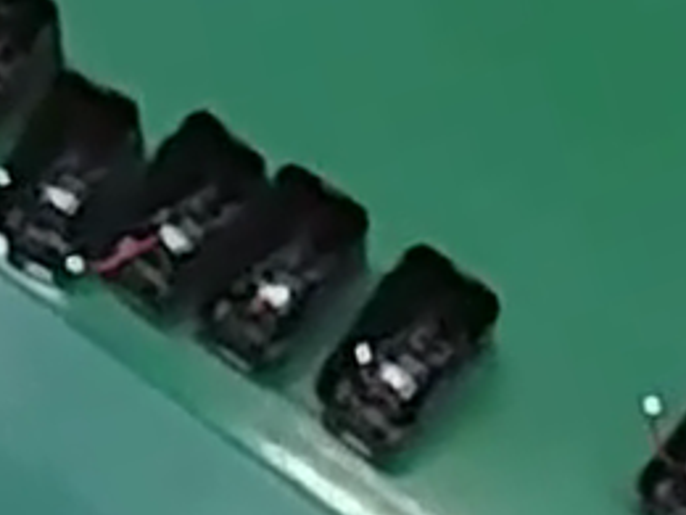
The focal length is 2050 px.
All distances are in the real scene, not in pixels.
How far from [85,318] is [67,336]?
1.0 centimetres

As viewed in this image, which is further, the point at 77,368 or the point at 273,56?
the point at 273,56

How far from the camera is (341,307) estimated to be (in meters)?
0.77

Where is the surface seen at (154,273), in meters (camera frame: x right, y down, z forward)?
(-0.073, 0.006, 0.789)

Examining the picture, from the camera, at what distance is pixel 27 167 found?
0.80 m

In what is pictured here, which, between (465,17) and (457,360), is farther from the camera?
(465,17)

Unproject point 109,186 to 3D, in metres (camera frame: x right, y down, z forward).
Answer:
(-0.091, -0.028, 0.799)

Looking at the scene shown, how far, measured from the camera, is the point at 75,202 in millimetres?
798

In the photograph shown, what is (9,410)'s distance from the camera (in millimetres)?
768

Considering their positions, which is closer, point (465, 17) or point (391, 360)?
point (391, 360)

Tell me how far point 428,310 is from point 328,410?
52 mm

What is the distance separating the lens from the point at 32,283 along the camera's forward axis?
792 millimetres

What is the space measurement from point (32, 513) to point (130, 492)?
36 millimetres

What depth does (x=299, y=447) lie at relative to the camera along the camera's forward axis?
2.455 ft

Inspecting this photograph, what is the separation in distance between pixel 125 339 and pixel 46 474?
0.201 ft

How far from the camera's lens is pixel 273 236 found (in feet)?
2.58

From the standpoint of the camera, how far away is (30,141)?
807 mm

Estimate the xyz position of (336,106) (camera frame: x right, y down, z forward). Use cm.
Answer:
(-0.3, -6.3, 86.0)

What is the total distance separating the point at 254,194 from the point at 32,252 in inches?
3.52

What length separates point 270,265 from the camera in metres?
0.78

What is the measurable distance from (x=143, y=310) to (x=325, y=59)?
14.6cm
